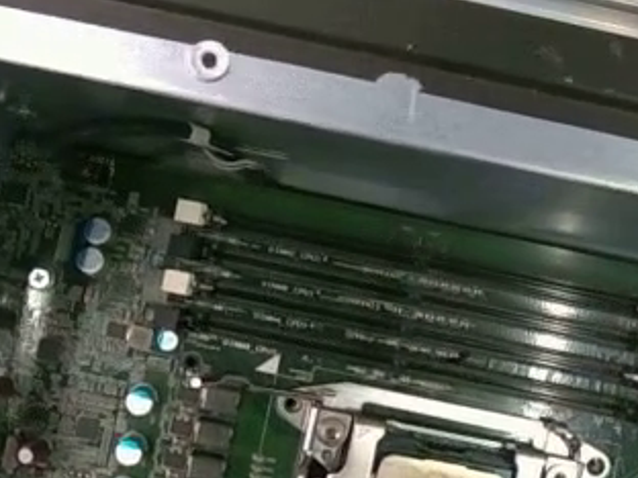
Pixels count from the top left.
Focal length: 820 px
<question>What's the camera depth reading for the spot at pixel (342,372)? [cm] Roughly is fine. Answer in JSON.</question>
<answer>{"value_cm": 25}</answer>
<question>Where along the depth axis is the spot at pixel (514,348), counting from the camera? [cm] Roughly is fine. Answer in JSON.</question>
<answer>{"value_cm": 25}</answer>
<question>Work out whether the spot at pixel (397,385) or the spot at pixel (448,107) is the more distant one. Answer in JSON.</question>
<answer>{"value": "spot at pixel (397,385)"}</answer>
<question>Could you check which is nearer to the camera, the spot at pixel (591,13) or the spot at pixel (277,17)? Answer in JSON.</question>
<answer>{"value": "spot at pixel (277,17)"}</answer>
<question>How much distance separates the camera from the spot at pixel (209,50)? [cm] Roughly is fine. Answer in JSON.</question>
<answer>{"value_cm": 10}</answer>
